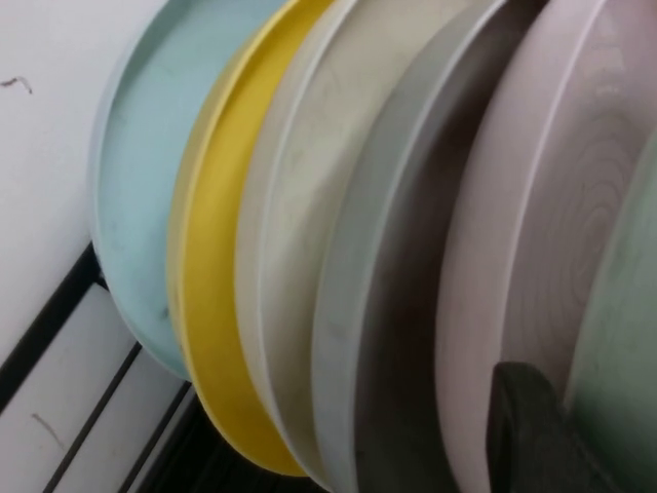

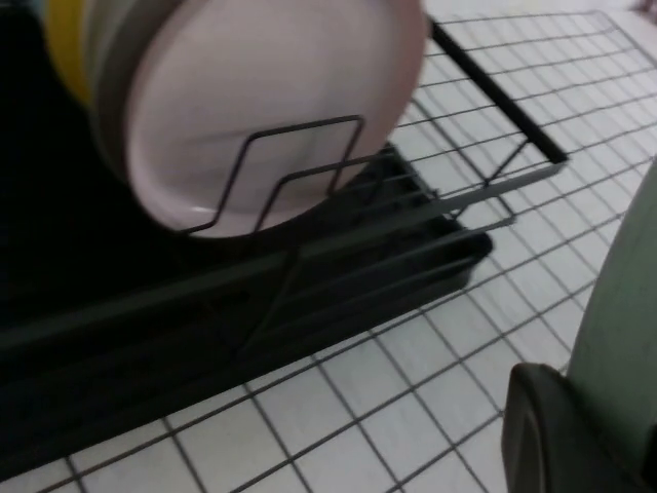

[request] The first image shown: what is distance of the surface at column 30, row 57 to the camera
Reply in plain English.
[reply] The depth of the surface at column 30, row 57 is 247mm.
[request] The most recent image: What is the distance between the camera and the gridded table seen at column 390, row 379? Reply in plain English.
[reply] The distance between the lens and the gridded table seen at column 390, row 379 is 428mm.
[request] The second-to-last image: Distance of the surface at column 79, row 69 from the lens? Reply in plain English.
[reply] The camera sees the surface at column 79, row 69 at a depth of 265mm.
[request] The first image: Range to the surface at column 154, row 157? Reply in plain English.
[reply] Measured from the camera, the surface at column 154, row 157 is 248mm away.
